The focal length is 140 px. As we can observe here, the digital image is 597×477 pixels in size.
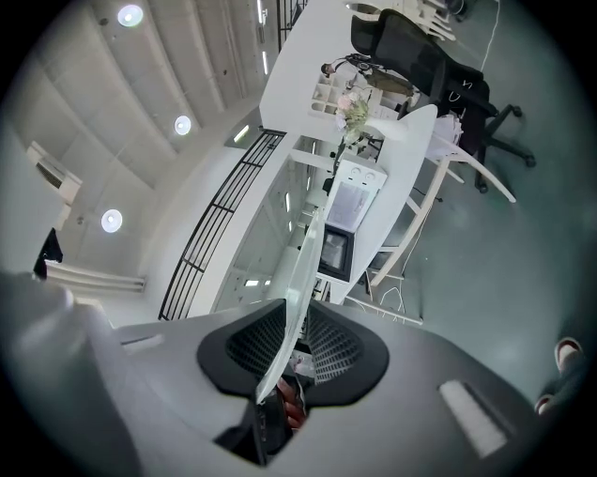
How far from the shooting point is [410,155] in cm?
45.0

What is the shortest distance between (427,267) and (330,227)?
98.3cm

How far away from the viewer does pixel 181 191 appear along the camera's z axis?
3138 mm

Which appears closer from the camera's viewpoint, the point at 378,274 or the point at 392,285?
the point at 378,274

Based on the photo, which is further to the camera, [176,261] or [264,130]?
[264,130]

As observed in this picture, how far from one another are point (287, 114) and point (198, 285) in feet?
14.96

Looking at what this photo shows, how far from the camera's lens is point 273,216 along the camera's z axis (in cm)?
406.8

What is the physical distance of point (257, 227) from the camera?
11.293ft

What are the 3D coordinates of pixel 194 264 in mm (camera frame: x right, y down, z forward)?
(-2329, 588, 2773)

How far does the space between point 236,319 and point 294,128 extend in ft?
14.68

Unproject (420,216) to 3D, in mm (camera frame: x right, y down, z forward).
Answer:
(771, -136, 724)

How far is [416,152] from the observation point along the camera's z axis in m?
0.41

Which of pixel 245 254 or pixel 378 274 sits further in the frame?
pixel 245 254

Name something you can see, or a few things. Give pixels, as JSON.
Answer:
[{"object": "plate", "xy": [296, 300]}]

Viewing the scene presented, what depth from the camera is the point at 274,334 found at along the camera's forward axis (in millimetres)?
96

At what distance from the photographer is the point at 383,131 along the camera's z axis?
20.63 inches

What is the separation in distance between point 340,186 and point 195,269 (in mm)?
3364

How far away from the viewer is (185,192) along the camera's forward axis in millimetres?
3147
